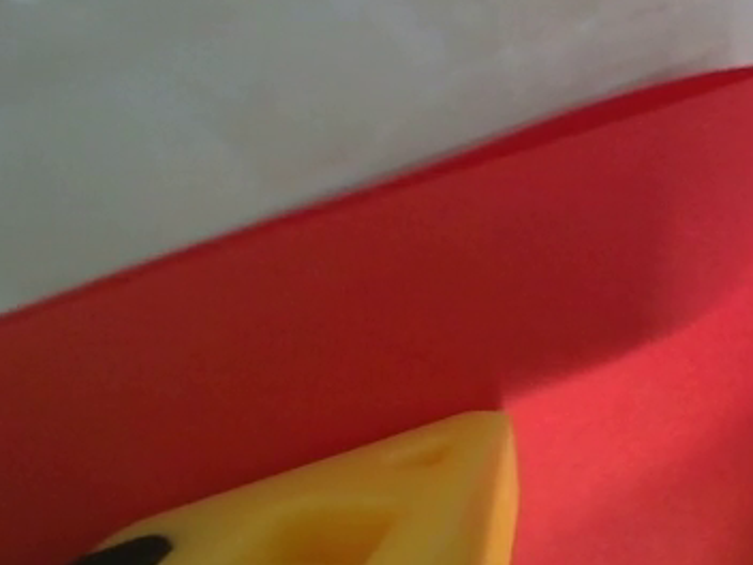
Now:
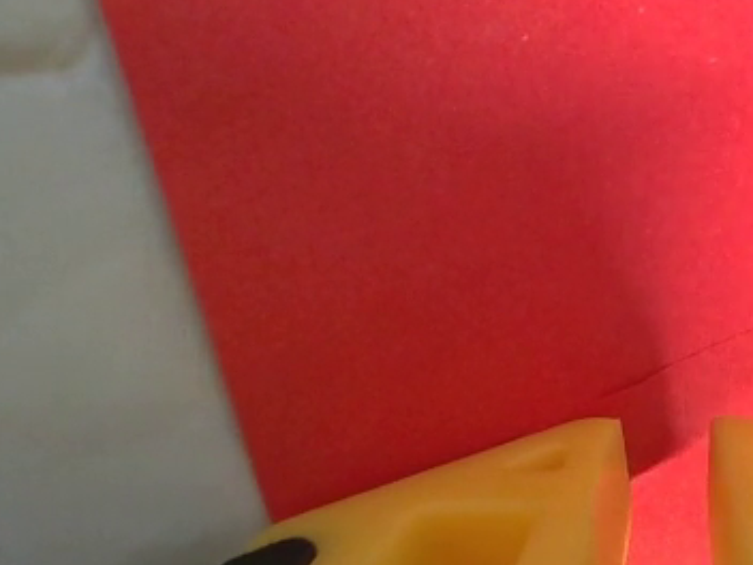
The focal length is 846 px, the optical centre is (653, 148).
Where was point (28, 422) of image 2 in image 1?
out of view
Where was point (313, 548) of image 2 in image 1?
on the gripper
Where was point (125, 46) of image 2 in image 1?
out of view
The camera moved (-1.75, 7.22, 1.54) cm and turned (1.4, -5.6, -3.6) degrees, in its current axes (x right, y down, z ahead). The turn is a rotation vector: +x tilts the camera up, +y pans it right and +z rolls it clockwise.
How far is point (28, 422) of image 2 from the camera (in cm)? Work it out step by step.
In image 1: out of view, so can't triangulate
Depth by eye ≈ 5.8 cm
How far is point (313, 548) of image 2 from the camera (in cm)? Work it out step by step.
In image 1: it moves with the camera, so can't triangulate
Depth by eye ≈ 6.2 cm
